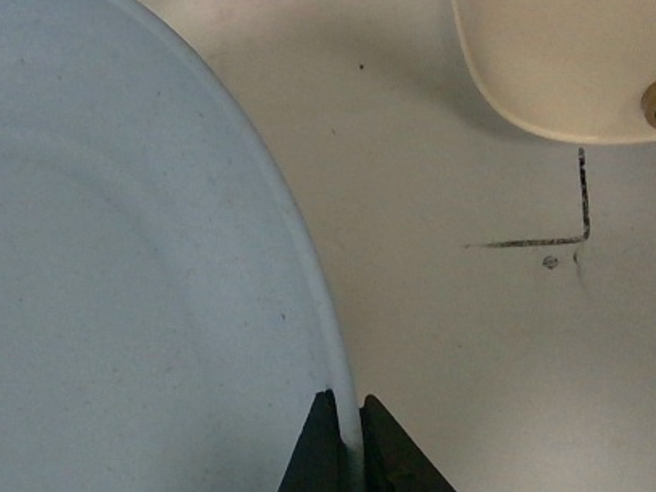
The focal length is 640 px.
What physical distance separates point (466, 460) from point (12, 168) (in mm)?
167

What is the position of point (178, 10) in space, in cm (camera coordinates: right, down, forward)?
(-7.7, -12.1, 32.5)

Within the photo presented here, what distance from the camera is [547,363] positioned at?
221 millimetres

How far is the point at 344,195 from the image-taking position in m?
0.264

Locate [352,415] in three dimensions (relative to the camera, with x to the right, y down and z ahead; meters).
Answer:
(0.003, 0.024, 0.089)

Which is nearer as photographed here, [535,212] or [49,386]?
[49,386]

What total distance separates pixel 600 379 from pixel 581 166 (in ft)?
0.249

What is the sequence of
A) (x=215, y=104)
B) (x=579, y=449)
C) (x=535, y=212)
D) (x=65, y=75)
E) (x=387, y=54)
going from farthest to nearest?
1. (x=387, y=54)
2. (x=535, y=212)
3. (x=579, y=449)
4. (x=65, y=75)
5. (x=215, y=104)

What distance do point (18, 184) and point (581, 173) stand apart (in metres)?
0.188

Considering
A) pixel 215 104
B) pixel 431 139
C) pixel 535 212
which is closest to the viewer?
pixel 215 104

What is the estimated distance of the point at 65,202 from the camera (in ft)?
0.466

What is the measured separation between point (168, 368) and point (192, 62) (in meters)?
0.060

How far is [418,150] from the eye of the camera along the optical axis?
26.0 centimetres

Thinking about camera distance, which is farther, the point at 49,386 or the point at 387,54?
the point at 387,54

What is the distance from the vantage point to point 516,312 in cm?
22.9

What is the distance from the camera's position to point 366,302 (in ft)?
0.802

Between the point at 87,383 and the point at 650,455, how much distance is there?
0.169 metres

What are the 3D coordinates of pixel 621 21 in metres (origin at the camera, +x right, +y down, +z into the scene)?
(0.074, -0.057, 0.171)

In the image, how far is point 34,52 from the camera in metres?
0.142

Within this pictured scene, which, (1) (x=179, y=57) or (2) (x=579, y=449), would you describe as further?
(2) (x=579, y=449)

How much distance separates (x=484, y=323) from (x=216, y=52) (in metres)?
0.181

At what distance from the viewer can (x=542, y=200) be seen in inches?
9.40

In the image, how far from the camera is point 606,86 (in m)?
0.196
